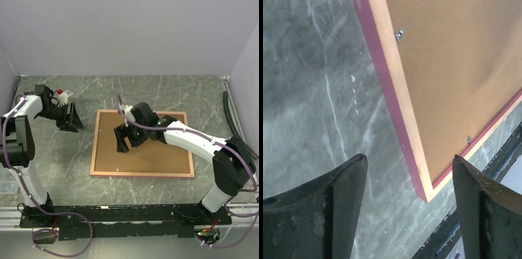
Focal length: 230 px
(1) Give me the side offset to the brown board seen at x=471, y=65, measured from the fingertips. Answer in inches. Format: JSON Count right as positive.
Solution: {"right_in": 2.9}
(2) Are the gripper fingertips closer than 6.2 inches to the small shiny metal clip seen at x=398, y=35? Format: JSON
Solution: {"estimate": true}
(3) How far is the brown board seen at x=471, y=65 beyond where the jaws currently end, along the gripper axis? Answer in inches. Format: JSON
Solution: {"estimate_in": 7.0}
